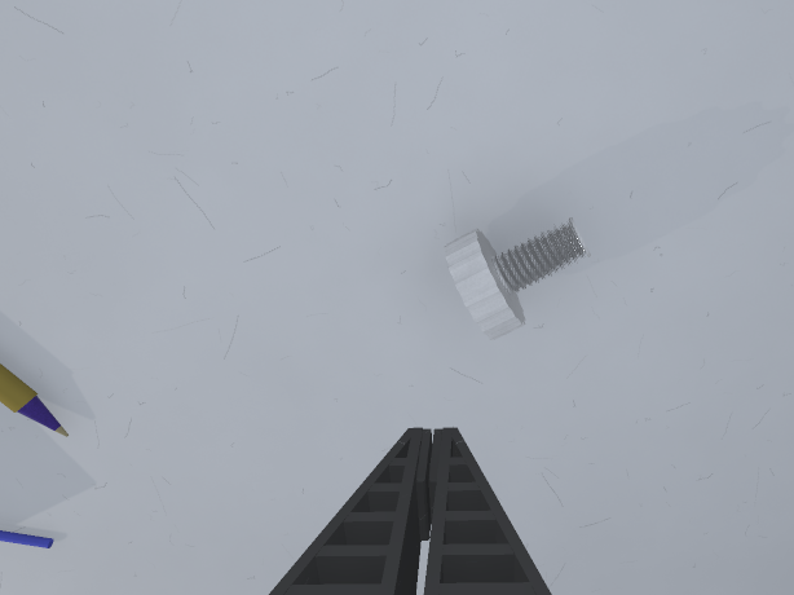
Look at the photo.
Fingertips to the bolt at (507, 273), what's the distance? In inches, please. The gap from the gripper tips to the bolt at (507, 273) is around 4.1 in.
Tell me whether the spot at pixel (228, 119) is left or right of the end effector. In this image, the spot at pixel (228, 119) sits on the gripper's left.
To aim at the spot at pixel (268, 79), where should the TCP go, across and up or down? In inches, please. The horizontal and vertical correction to target the spot at pixel (268, 79) is 2.5 in to the left and 2.3 in up.
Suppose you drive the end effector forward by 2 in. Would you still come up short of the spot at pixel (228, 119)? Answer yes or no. yes
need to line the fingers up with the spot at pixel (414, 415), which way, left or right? Relative to the gripper, the spot at pixel (414, 415) is on the left.
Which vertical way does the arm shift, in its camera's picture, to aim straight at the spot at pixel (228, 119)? For the fingers to point right at the spot at pixel (228, 119), the wrist-cam view says move up.
